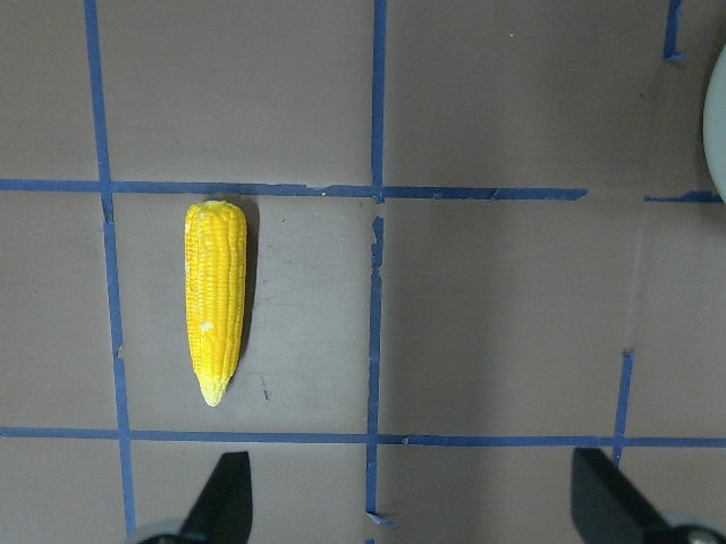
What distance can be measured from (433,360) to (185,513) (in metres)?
0.293

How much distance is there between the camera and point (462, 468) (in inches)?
20.31

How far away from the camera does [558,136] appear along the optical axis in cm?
45.1

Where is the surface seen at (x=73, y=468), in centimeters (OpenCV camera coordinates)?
(-28.7, 19.1, 51.5)

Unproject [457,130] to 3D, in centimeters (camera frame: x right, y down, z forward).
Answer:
(7.8, -12.3, 45.0)

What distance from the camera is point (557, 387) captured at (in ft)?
1.637

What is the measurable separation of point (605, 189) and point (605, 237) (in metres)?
0.042

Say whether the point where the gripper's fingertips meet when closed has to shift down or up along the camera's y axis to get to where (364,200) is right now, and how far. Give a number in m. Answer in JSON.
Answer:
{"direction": "up", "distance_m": 0.123}

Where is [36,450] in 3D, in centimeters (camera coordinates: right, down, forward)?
(-32.1, 17.2, 51.0)

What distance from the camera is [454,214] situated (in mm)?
465

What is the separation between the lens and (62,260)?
1.548 feet

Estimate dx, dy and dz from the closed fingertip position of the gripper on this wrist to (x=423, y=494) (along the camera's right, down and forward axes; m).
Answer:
(0.045, 0.162, 0.361)

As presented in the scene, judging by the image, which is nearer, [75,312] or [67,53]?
[67,53]

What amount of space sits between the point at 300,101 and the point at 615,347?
363mm

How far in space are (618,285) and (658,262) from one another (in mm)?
40

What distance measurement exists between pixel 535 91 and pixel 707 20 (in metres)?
0.150

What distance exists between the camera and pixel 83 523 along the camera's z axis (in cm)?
52.7

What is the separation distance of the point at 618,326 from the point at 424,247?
0.196 m

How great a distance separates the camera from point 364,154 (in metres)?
0.454

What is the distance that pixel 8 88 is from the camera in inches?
17.35

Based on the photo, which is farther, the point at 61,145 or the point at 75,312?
the point at 75,312

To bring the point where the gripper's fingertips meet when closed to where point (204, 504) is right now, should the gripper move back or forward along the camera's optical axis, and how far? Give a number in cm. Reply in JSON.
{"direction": "back", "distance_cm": 4.3}

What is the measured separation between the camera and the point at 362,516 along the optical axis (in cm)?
52.6

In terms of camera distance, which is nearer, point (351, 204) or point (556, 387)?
point (351, 204)

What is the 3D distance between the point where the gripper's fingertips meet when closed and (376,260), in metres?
0.321
